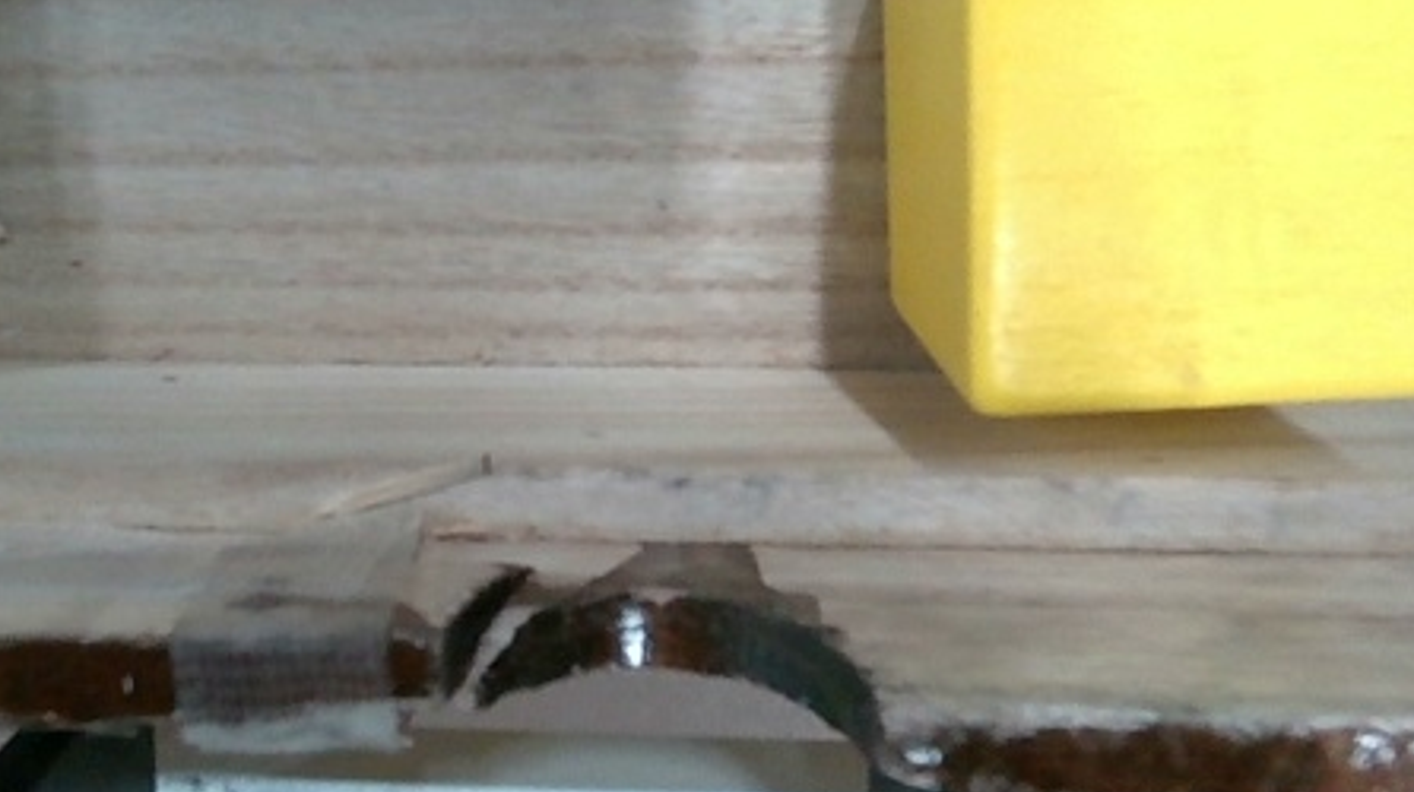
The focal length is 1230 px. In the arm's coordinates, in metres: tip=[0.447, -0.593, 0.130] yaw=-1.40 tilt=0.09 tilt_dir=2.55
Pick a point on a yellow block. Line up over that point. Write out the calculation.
Yellow block: pixel (1196, 128)
Where the gripper would land: (513, 724)
Offset right in the picture ≈ 0.071 m
Offset up in the picture ≈ 0.080 m
Picture right, in the arm's axes = (cos(yaw), sin(yaw)) = (cos(-1.40), sin(-1.40)) = (0.170, -0.985)
Picture up, in the arm's axes = (-sin(yaw), cos(yaw)) = (0.985, 0.170)
Move = offset right × picture right + offset up × picture up = 0.071 × (0.170, -0.985) + 0.080 × (0.985, 0.170) = (0.091, -0.056) m
New position = tip + move = (0.447, -0.593) + (0.091, -0.056) = (0.538, -0.649) m
Distance to move = √(0.091² + (-0.056)²) = 0.107 m
Lined up to begin with (within 0.02 m)? 0.107 ≥ 0.02, so no
